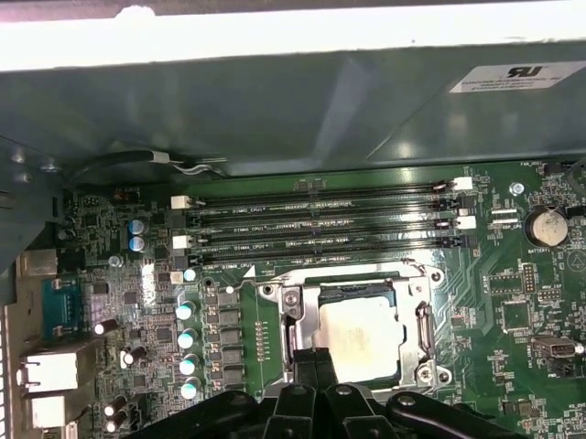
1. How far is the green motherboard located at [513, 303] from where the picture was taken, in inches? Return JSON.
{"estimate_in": 8.1}
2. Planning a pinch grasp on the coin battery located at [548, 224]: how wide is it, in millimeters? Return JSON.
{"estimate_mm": 24}
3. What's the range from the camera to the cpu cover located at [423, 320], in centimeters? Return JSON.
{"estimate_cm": 19.7}
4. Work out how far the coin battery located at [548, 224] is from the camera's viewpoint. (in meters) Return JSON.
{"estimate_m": 0.201}
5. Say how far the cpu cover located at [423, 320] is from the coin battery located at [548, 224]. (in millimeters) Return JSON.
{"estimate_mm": 90}
